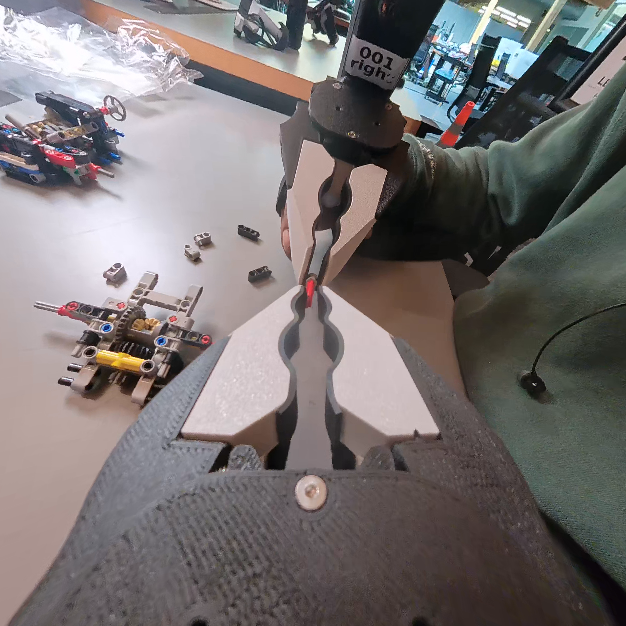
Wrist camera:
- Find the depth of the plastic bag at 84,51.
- 36.2 centimeters
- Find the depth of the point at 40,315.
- 17.7 centimeters
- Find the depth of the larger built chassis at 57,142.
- 25.0 centimeters
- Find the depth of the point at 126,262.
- 22.1 centimeters
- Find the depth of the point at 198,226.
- 27.2 centimeters
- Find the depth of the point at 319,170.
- 18.0 centimeters
